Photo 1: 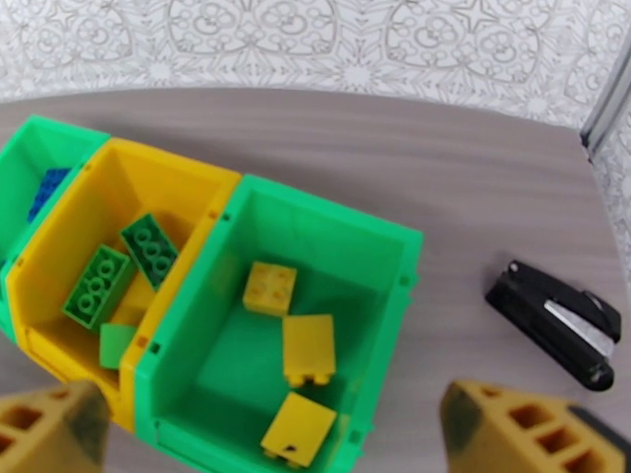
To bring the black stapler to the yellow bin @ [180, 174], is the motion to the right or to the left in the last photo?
left
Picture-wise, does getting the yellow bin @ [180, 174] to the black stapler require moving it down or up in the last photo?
down
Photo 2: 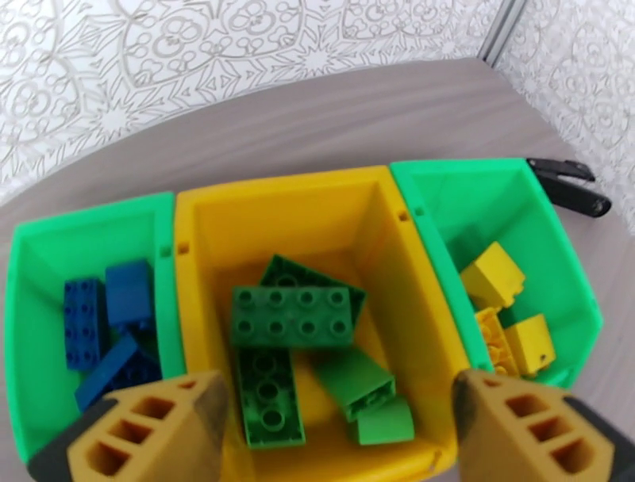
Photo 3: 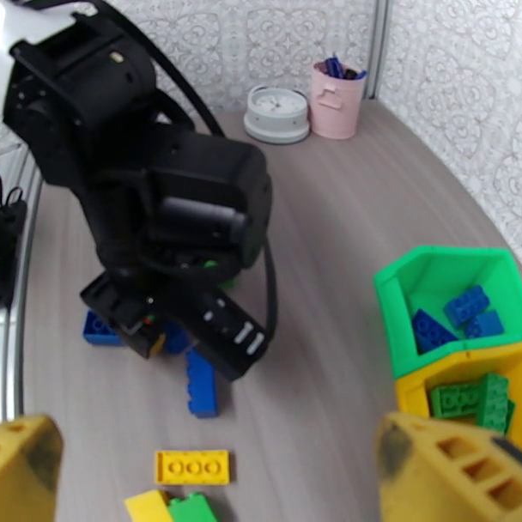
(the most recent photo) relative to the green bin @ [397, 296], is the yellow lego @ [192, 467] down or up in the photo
down
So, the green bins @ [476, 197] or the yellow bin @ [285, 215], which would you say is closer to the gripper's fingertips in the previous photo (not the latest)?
the yellow bin
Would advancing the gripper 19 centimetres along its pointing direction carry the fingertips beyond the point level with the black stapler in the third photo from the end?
yes
